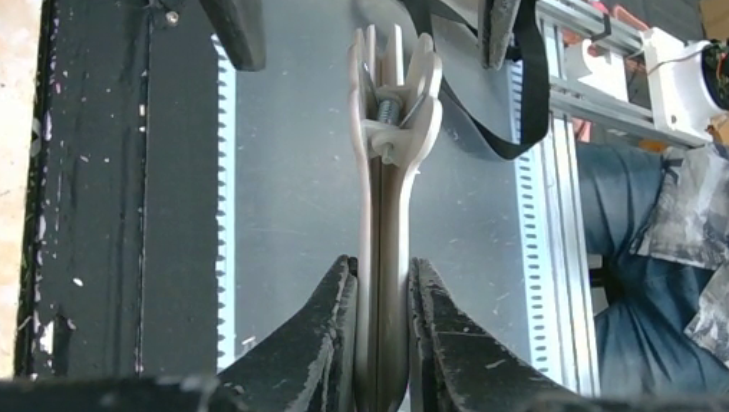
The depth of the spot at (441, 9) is 0.636 m.
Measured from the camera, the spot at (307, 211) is 0.500 m away.
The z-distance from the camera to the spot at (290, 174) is 0.496 m.
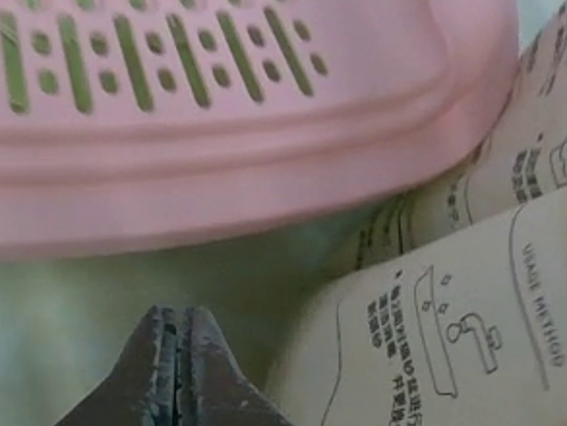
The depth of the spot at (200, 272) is 0.267 m.
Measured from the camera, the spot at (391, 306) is 0.167 m away.
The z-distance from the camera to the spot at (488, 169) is 0.212 m.
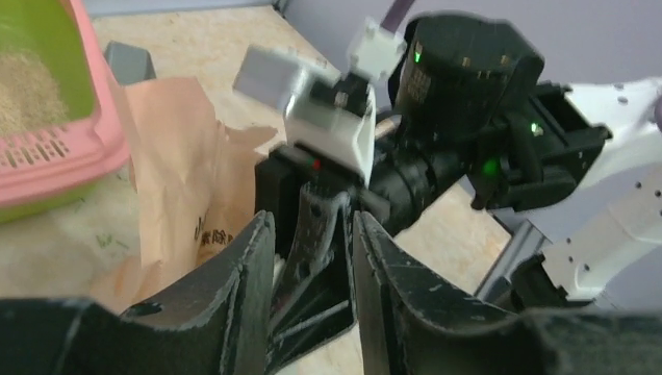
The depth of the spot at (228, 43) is 0.816 m.
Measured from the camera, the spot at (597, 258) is 0.506 m away.
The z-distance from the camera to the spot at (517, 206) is 0.301 m.
